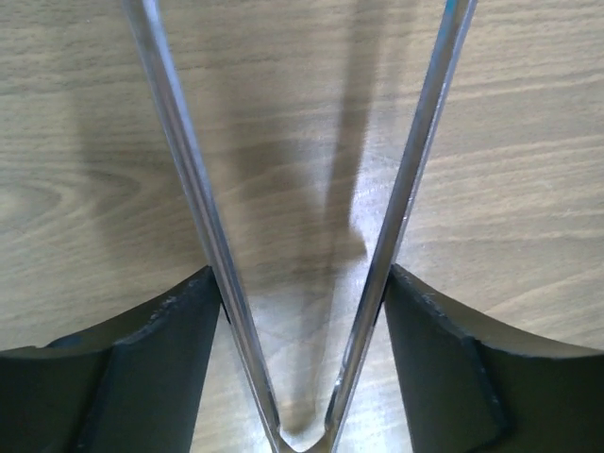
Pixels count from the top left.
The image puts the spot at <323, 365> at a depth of 17.7 cm.
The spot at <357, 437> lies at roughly 19.2 cm from the camera.
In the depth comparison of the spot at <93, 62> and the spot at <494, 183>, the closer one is the spot at <93, 62>.
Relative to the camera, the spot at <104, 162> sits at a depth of 13.8 cm.
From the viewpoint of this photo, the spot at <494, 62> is 15.5 cm away.
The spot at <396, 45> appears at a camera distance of 14.6 cm.
